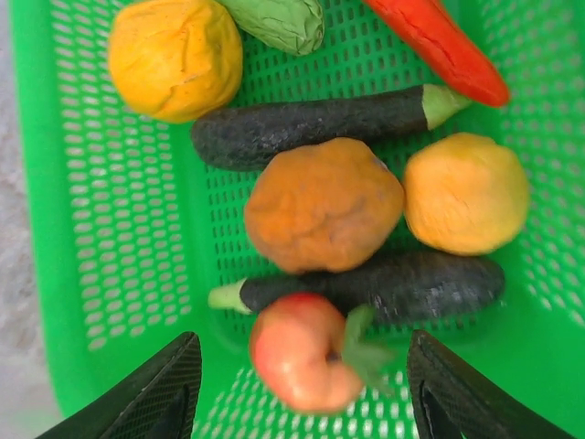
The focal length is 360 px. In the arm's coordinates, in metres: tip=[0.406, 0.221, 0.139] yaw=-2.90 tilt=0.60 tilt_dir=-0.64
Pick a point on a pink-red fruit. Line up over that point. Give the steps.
Pink-red fruit: at (294, 361)
Where the gripper would land: (374, 289)
Error right in the picture ≈ -0.027 m
Error up in the picture ≈ -0.027 m
Picture right, in the arm's axes = (cos(yaw), sin(yaw)) = (cos(-2.90), sin(-2.90)) = (-0.971, -0.239)
Picture up, in the arm's axes = (-sin(yaw), cos(yaw)) = (0.239, -0.971)
Move = error right * picture right + error up * picture up = -0.027 * (-0.971, -0.239) + (-0.027) * (0.239, -0.971) = (0.020, 0.033) m
Goal = tip + move = (0.406, 0.221) + (0.020, 0.033) = (0.426, 0.254) m
Length of the move = sqrt(0.020^2 + 0.033^2) = 0.039 m
Lined up to begin with (within 0.02 m)? 0.039 >= 0.02, so no
